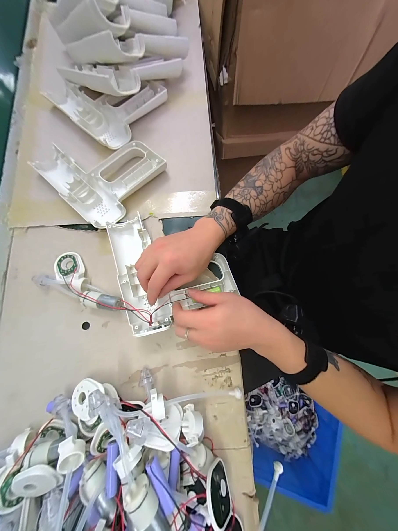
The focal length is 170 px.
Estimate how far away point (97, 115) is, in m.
0.355
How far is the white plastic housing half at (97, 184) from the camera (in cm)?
34.0
